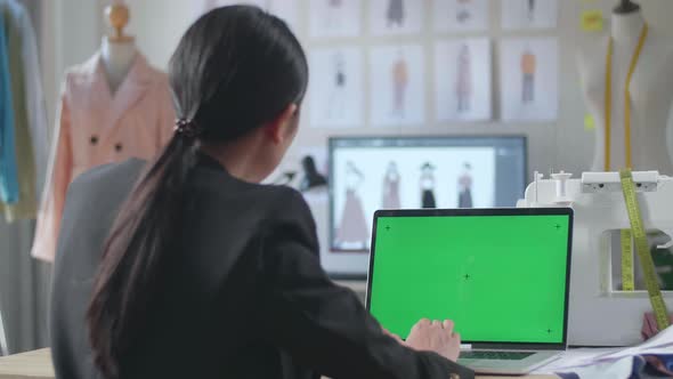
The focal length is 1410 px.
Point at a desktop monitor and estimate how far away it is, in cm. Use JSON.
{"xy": [418, 179], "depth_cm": 402.3}
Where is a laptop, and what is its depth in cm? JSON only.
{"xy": [476, 281], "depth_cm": 247.3}
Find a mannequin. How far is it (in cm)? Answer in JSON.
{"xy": [118, 47], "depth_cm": 379.1}
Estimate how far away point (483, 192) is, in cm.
397.8
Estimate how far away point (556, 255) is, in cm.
245.7
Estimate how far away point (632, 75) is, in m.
3.721
